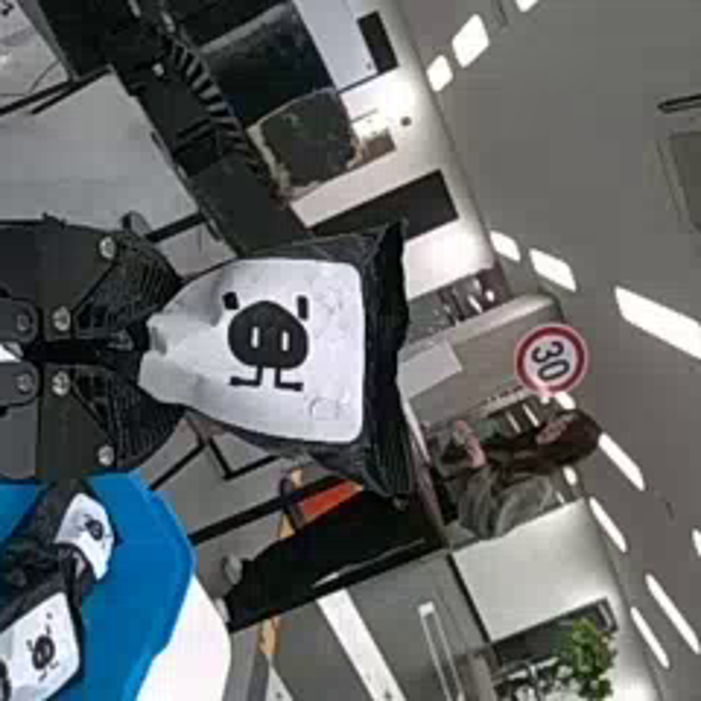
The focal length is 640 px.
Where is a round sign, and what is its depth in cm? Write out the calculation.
Position in the image: (553, 351)
Endpoints: (515, 359), (588, 359)
Span in pixels = 588 - 515 = 73 px
Physical span ~ 43.7 cm
Depth = focal length * physical span / span in pixels = 640 * 43.7 / 73 = 383.1 cm
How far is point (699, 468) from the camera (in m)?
4.447
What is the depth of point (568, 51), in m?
3.823
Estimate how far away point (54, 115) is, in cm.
278.2
